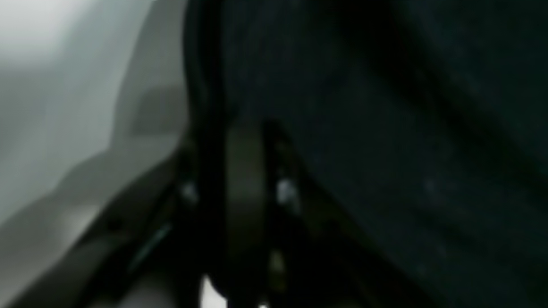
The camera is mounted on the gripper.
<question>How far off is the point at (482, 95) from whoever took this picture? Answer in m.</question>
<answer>~0.145 meters</answer>
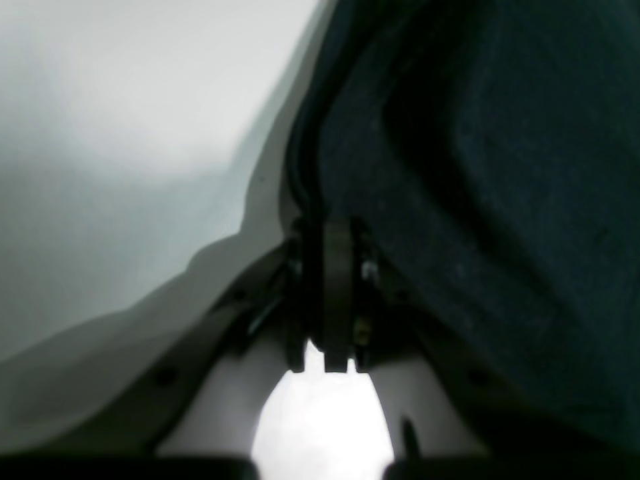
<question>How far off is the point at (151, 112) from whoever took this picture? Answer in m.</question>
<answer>~0.114 meters</answer>
